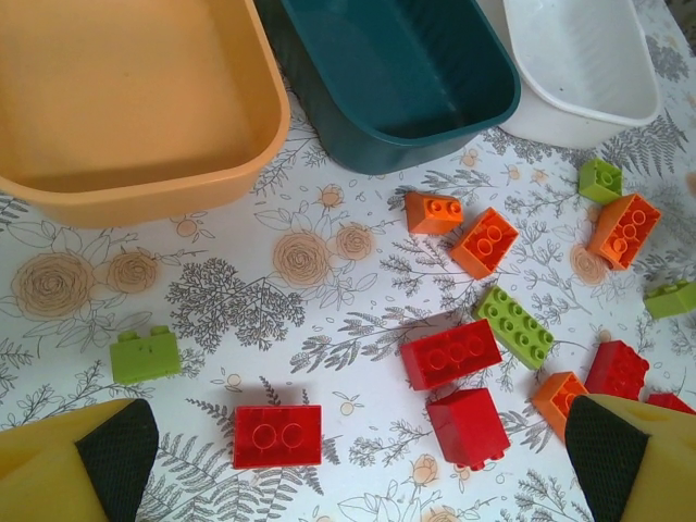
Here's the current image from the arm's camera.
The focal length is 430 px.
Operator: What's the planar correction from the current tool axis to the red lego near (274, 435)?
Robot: Left by 1.8 in and down by 4.6 in.
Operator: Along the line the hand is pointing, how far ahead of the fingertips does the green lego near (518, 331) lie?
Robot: 7.7 in.
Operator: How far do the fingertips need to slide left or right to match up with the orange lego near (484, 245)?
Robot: Right by 3.9 in.
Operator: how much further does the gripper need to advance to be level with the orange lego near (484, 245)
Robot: 9.0 in.
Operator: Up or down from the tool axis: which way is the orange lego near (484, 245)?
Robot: Down.
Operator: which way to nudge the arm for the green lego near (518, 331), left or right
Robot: Right.
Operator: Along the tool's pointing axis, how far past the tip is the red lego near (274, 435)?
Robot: 3.9 in.
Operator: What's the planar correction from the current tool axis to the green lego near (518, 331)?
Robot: Right by 4.9 in and down by 4.5 in.
